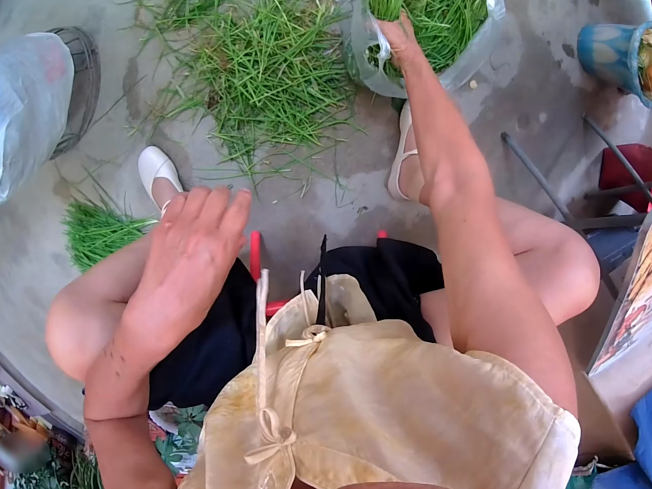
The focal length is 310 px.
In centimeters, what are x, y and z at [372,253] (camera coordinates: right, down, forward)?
(8.6, 1.6, 57.7)

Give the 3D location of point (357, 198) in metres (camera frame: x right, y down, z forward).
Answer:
(0.073, -0.109, 0.733)

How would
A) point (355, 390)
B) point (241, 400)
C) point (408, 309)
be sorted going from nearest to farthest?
1. point (355, 390)
2. point (241, 400)
3. point (408, 309)

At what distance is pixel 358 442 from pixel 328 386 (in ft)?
0.191

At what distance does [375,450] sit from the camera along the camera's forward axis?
162mm

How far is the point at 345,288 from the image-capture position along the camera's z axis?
46.9 cm

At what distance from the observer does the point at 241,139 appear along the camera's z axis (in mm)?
621

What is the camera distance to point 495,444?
0.131m

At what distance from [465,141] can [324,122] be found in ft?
1.184

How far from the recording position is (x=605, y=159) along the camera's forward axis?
639 mm

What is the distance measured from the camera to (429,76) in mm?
380

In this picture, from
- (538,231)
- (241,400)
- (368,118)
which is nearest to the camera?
(241,400)

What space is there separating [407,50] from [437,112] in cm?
12.5

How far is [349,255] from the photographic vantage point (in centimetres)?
57.7

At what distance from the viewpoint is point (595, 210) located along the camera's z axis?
32.76 inches

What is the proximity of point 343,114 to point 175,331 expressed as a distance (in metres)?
0.545

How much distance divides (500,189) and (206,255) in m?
0.816

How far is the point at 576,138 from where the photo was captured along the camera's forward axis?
0.657 m

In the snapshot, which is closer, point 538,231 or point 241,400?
point 241,400

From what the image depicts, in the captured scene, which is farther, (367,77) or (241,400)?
(367,77)

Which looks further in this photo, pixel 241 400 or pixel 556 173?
pixel 556 173

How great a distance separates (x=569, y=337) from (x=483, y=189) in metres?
0.476

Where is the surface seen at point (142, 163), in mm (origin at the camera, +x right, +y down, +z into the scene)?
(-415, -177, 586)
